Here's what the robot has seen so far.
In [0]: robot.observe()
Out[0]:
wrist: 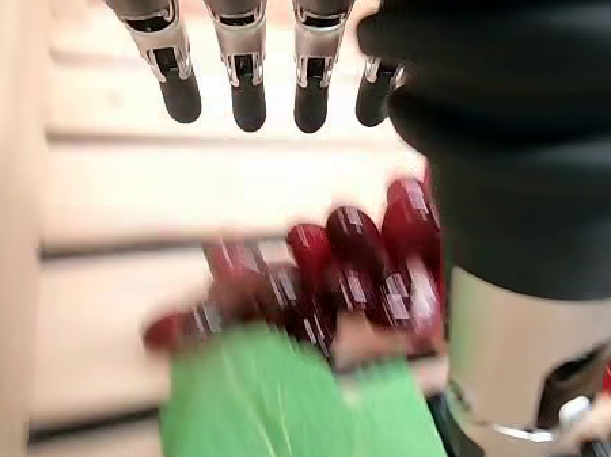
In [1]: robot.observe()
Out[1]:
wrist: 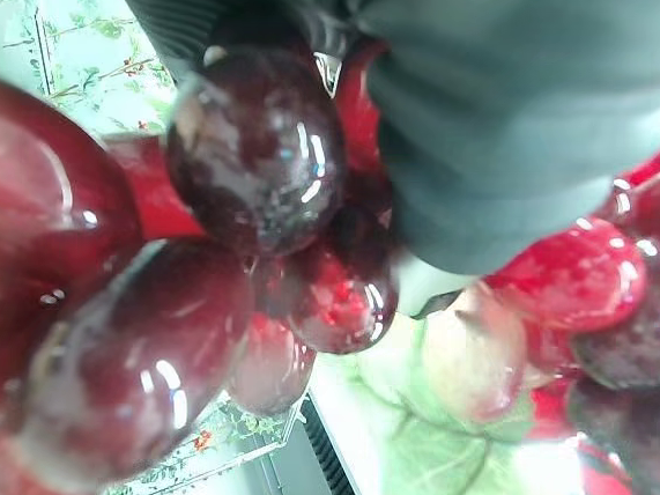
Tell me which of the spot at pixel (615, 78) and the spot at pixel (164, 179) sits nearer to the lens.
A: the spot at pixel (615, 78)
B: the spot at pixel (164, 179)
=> A
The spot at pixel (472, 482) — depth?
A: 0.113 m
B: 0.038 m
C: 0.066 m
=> A
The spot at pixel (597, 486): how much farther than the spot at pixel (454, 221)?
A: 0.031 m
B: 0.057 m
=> A
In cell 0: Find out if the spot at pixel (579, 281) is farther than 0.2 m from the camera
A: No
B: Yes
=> A
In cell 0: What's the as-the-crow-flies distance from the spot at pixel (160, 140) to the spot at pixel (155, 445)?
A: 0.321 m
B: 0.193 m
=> B
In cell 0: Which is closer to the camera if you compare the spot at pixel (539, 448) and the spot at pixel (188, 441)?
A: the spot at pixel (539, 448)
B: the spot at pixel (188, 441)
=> A
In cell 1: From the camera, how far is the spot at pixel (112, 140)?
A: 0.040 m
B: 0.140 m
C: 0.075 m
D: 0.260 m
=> C
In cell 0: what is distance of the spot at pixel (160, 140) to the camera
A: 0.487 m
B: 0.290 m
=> B
